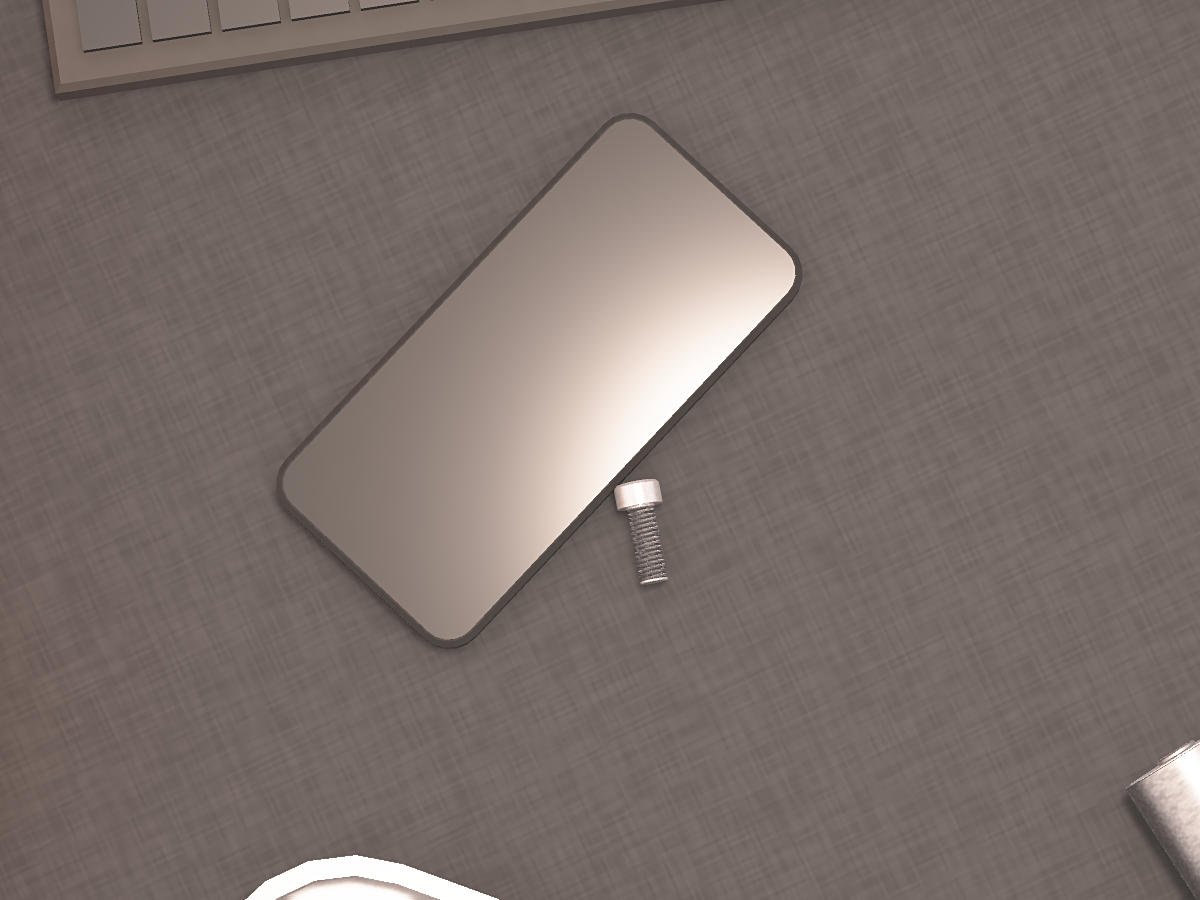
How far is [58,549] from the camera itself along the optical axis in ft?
3.931

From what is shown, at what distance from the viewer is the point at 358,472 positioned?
119.2 centimetres

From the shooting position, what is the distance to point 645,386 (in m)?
1.194

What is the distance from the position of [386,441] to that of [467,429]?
2.2cm

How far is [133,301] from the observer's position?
1206 mm

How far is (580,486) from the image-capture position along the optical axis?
3.908 ft

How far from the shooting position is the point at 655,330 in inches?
47.10

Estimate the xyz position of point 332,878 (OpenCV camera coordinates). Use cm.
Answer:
(-7.1, 11.4, 117.4)

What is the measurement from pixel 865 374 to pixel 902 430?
0.018 metres

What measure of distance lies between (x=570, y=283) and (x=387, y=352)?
0.053 metres

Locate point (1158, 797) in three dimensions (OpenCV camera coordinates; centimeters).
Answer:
(14.7, 9.1, 116.1)

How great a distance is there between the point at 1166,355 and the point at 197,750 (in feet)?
0.931

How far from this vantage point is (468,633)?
1187 mm

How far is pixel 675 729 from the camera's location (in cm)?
119.2
